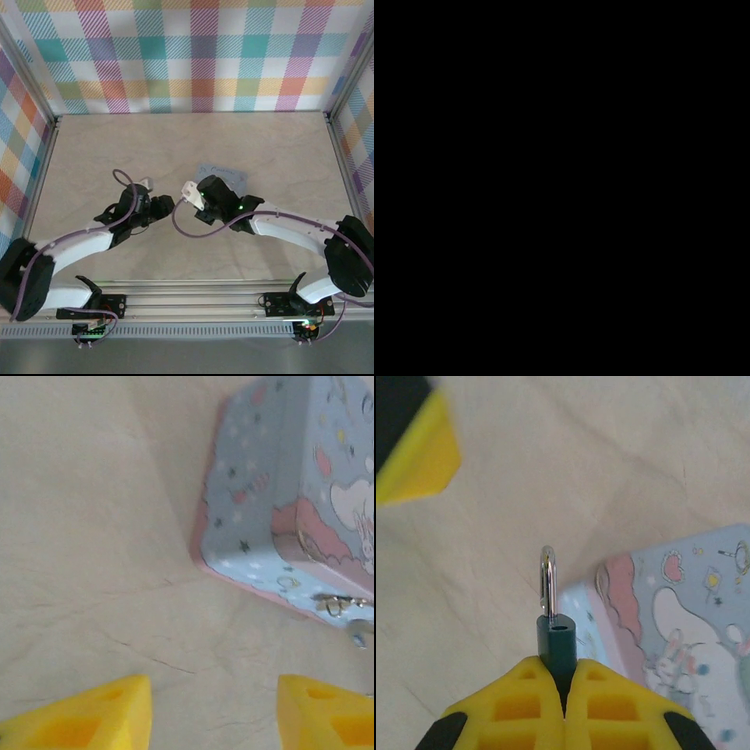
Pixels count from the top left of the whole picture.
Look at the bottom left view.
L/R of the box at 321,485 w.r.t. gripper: Right.
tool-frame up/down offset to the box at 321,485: 2.3 centimetres up.
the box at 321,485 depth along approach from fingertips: 10.5 centimetres.
